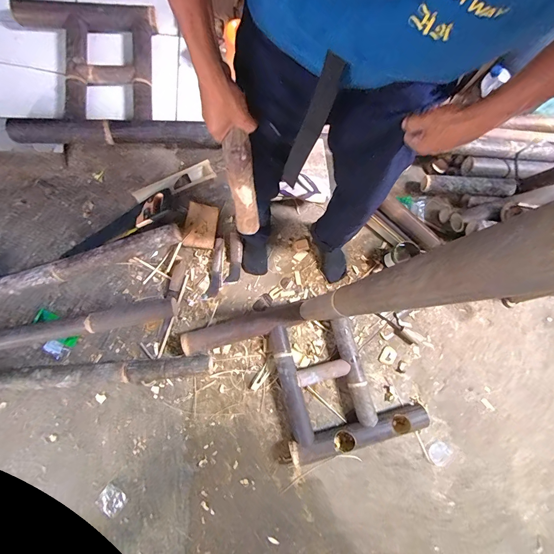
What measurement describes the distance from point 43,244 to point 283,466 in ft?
3.737

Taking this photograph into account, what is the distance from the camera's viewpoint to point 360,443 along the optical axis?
3.428 ft

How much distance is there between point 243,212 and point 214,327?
542mm

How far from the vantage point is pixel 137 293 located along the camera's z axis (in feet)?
3.588

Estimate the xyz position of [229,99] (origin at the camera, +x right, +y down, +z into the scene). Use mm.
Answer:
(-70, -263, 456)

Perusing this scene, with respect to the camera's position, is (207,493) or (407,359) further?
(407,359)

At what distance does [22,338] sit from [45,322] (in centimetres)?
7.7

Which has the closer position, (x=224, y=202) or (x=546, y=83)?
(x=546, y=83)

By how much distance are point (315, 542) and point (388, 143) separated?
47.73 inches

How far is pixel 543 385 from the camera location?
48.54 inches

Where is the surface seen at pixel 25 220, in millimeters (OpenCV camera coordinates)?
(-881, -197, 1078)

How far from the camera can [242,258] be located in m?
1.157

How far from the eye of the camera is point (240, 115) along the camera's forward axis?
482 millimetres

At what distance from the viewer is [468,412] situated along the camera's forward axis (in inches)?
46.44

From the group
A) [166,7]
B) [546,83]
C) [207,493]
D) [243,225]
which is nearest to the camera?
[546,83]

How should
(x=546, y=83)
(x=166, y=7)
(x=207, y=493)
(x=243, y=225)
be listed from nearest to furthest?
(x=546, y=83), (x=243, y=225), (x=207, y=493), (x=166, y=7)

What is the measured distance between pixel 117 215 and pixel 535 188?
1.572m

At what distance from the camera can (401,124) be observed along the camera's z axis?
53.3cm

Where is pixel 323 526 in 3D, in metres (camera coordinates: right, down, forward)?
(0.155, 0.834, 1.027)

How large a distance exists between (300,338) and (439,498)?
2.427 feet

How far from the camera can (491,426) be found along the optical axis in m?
1.184

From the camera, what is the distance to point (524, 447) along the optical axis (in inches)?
46.75

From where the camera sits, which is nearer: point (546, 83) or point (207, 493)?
point (546, 83)
